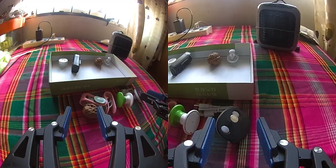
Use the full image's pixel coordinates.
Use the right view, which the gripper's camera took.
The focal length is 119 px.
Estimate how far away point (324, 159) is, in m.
0.050
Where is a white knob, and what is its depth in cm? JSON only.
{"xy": [233, 56], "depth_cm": 24.9}
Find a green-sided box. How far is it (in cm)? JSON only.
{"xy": [205, 92], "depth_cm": 17.6}
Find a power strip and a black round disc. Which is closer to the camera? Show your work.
Power strip: pixel (189, 33), depth ~ 44.6 cm
Black round disc: pixel (233, 125), depth ~ 13.5 cm
Comparison: 13.5 < 44.6
Closer: black round disc
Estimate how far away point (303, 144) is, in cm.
12.3
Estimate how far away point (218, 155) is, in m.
0.126
